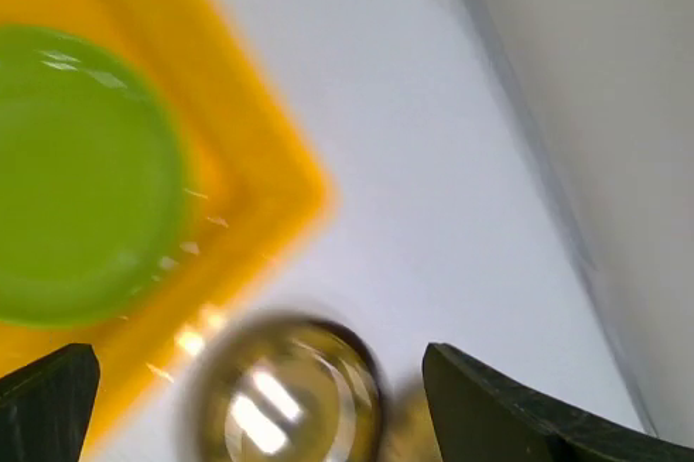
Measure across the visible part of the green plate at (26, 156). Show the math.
Physical span ~ 14.7 cm
Edge pixels: (28, 27), (28, 322)
Apparent span = 322 - 27 = 295 px
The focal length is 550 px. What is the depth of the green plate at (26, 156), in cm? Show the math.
Distance from the camera = focal length * physical span / apparent span = 550 * 14.7 / 295 = 27.4 cm
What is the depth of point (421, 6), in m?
0.43
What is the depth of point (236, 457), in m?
0.36
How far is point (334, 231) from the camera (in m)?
0.39
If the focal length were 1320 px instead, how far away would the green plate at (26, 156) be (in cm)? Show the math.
Distance from the camera = focal length * physical span / apparent span = 1320 * 14.7 / 295 = 65.8 cm
